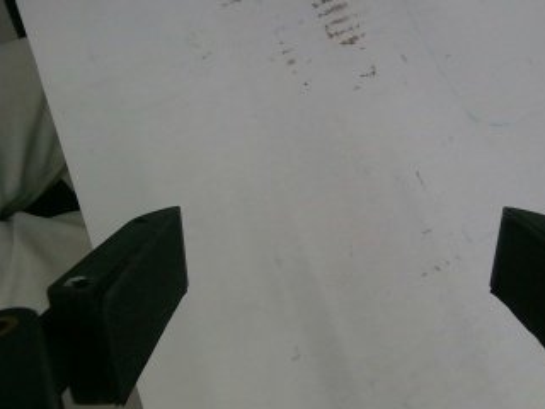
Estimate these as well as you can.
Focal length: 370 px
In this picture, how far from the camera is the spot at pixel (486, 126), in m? 0.282 metres
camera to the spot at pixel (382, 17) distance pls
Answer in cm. 30.7 centimetres
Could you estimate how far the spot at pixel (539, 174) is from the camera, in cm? 27.1 centimetres
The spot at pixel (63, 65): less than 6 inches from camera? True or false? false
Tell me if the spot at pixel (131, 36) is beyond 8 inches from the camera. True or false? true
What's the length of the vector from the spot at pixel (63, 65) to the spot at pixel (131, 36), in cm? 5.5 centimetres
